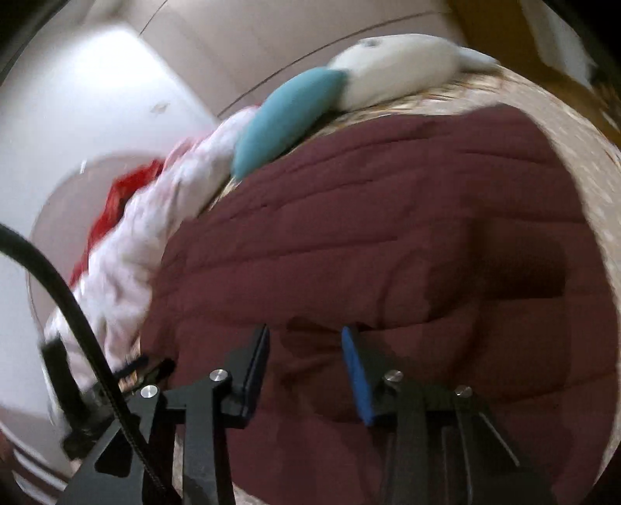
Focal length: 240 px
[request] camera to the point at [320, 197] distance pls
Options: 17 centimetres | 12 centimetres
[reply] 17 centimetres
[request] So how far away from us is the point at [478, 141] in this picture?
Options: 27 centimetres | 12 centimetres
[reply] 12 centimetres
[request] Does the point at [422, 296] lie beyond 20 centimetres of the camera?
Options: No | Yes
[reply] No
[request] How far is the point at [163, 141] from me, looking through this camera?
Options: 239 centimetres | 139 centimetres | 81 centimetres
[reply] 139 centimetres
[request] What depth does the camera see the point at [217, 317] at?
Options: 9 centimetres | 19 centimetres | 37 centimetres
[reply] 19 centimetres
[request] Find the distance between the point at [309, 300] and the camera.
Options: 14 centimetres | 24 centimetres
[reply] 14 centimetres
